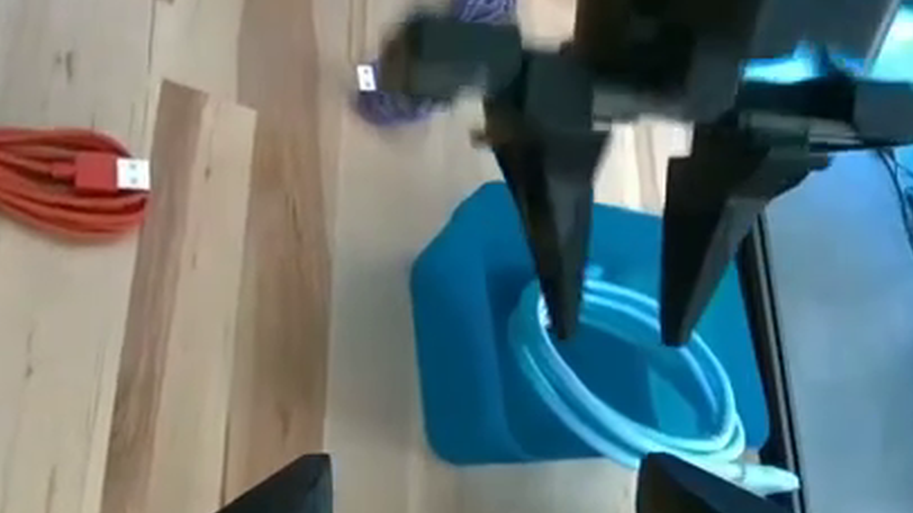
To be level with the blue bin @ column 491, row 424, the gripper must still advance 174mm.
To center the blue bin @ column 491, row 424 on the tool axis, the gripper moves 14mm to the right and 75mm down.
